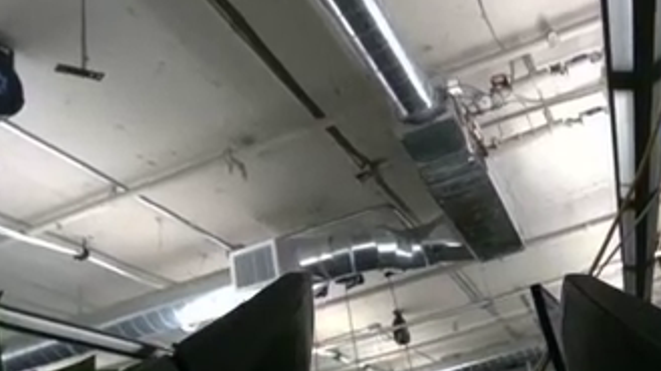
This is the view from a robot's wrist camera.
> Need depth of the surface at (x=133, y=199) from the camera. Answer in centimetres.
roughly 350.1 centimetres
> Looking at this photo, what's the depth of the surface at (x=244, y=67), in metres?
roughly 2.775 metres
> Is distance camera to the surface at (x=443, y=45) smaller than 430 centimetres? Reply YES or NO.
YES
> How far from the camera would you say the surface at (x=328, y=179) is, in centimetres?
roughly 356.7 centimetres
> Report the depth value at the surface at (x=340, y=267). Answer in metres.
roughly 3.625 metres
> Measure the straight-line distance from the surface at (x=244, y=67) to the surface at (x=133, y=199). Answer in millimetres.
roughly 1141 millimetres
